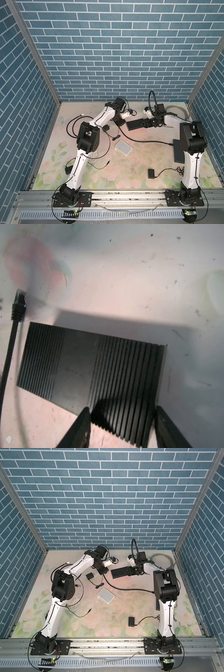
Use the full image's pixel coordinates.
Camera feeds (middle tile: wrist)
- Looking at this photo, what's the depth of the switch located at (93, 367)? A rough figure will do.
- Around 10 cm.
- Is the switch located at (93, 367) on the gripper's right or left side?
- Pretty sure it's left.
